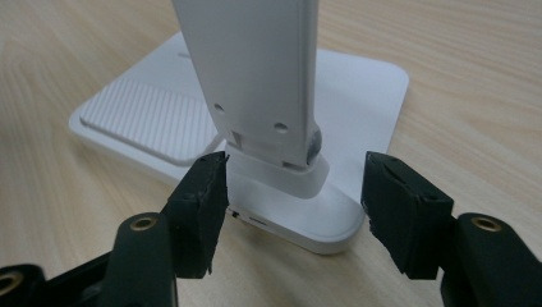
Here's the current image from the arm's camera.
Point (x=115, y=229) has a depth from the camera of 135 mm.
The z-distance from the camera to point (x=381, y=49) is 196 mm.
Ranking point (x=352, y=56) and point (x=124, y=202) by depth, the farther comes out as point (x=352, y=56).
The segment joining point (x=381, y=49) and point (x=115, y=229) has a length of 199 mm.
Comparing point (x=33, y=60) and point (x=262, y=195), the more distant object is point (x=33, y=60).
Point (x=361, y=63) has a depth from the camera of 170 mm.
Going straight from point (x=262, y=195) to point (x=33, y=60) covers 258 mm.
